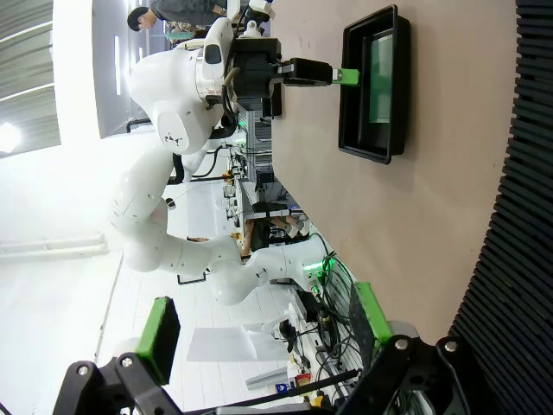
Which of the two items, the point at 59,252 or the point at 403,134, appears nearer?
the point at 403,134

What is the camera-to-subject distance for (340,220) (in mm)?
584

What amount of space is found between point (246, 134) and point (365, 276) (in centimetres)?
213.9

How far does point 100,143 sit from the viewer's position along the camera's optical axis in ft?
11.680

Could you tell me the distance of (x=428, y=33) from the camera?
27.8 centimetres

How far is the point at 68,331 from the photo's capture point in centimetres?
283.3

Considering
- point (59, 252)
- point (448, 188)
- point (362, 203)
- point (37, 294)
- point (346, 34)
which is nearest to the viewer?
point (448, 188)

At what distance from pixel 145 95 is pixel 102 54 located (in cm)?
418.9

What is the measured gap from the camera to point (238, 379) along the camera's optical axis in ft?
8.179

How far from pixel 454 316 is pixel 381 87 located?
1.005 feet

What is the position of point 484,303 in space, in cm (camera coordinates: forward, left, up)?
(23.2, -18.7, -8.1)

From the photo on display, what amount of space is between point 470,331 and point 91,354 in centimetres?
348.7

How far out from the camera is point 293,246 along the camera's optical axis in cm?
106.8

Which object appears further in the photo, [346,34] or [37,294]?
[37,294]

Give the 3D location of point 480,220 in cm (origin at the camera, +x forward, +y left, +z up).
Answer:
(25.6, -19.5, -0.6)

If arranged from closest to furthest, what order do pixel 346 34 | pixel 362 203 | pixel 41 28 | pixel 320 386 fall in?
1. pixel 346 34
2. pixel 362 203
3. pixel 320 386
4. pixel 41 28

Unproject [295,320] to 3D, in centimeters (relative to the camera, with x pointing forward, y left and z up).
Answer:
(129.4, -7.7, -45.4)

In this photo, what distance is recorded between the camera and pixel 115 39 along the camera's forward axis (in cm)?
376.5

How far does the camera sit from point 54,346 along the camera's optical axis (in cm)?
261.4

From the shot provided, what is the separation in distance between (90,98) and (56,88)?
511mm

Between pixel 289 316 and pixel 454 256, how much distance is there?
3.803 feet

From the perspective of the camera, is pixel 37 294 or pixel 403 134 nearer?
pixel 403 134

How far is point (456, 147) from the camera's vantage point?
0.277 metres
